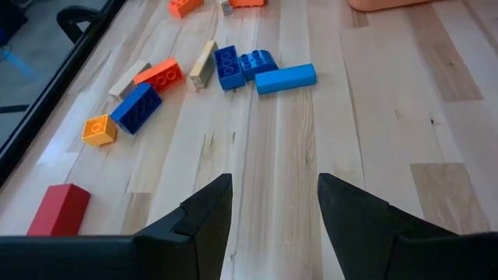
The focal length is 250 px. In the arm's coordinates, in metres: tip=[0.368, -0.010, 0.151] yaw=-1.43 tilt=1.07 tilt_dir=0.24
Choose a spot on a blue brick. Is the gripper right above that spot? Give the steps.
Blue brick: at (141, 103)
Going straight down, the gripper lands at: (295, 268)
Offset right in the image ≈ -0.175 m
Offset up in the image ≈ 0.198 m
Image right, in the arm's axes = (cos(yaw), sin(yaw)) = (cos(-1.43), sin(-1.43)) = (0.140, -0.990)
Image up, in the arm's axes = (-sin(yaw), cos(yaw)) = (0.990, 0.140)
Move = offset right × image right + offset up × image up = -0.175 × (0.140, -0.990) + 0.198 × (0.990, 0.140) = (0.172, 0.201) m
New position = tip + move = (0.368, -0.010) + (0.172, 0.201) = (0.540, 0.191) m
Distance to move = √(0.172² + 0.201²) = 0.265 m
Lined up (within 0.02 m)? 0.265 ≥ 0.02, so no
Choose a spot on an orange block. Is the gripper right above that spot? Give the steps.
Orange block: at (163, 76)
Going straight down, the gripper lands at: (295, 268)
Offset right in the image ≈ -0.152 m
Offset up in the image ≈ 0.246 m
Image right, in the arm's axes = (cos(yaw), sin(yaw)) = (cos(-1.43), sin(-1.43)) = (0.140, -0.990)
Image up, in the arm's axes = (-sin(yaw), cos(yaw)) = (0.990, 0.140)
Move = offset right × image right + offset up × image up = -0.152 × (0.140, -0.990) + 0.246 × (0.990, 0.140) = (0.222, 0.185) m
New position = tip + move = (0.368, -0.010) + (0.222, 0.185) = (0.590, 0.175) m
Distance to move = √(0.222² + 0.185²) = 0.289 m
Lined up (within 0.02 m)? 0.289 ≥ 0.02, so no
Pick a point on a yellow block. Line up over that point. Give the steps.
Yellow block: at (101, 128)
Going straight down, the gripper lands at: (295, 268)
Offset right in the image ≈ -0.226 m
Offset up in the image ≈ 0.167 m
Image right, in the arm's axes = (cos(yaw), sin(yaw)) = (cos(-1.43), sin(-1.43)) = (0.140, -0.990)
Image up, in the arm's axes = (-sin(yaw), cos(yaw)) = (0.990, 0.140)
Move = offset right × image right + offset up × image up = -0.226 × (0.140, -0.990) + 0.167 × (0.990, 0.140) = (0.134, 0.247) m
New position = tip + move = (0.368, -0.010) + (0.134, 0.247) = (0.502, 0.237) m
Distance to move = √(0.134² + 0.247²) = 0.281 m
Lined up before the move (within 0.02 m)? 0.281 ≥ 0.02, so no
